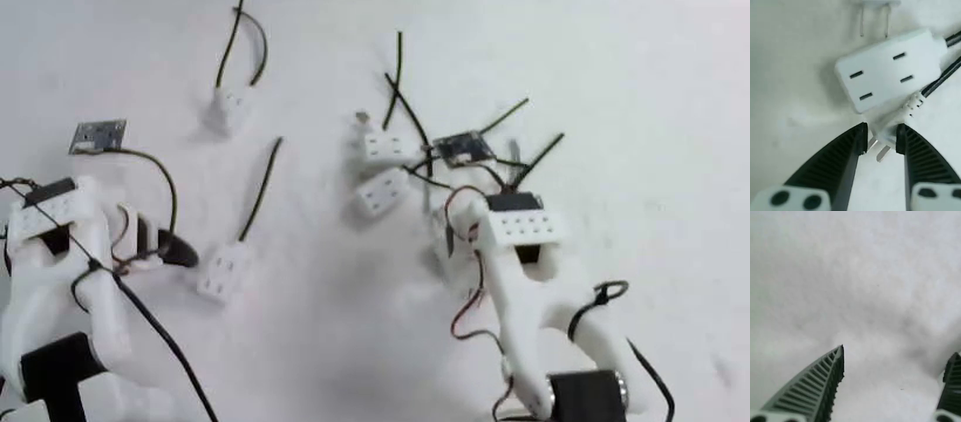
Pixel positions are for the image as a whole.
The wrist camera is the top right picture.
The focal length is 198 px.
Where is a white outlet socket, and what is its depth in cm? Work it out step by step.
Pixel: (885, 70)
Edge pixels: (843, 88), (946, 52)
Apparent size = √((946 − 843)² + (88 − 52)²) = 109 px
Physical size ≈ 5.6 cm
Distance = focal length × physical size ÷ apparent size = 198 × 5.6 ÷ 109 = 10.2 cm
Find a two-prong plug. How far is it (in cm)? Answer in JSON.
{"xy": [886, 126], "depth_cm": 12.9}
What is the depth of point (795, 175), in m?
0.084
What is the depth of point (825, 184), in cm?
8.1
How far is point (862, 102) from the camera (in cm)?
10.1
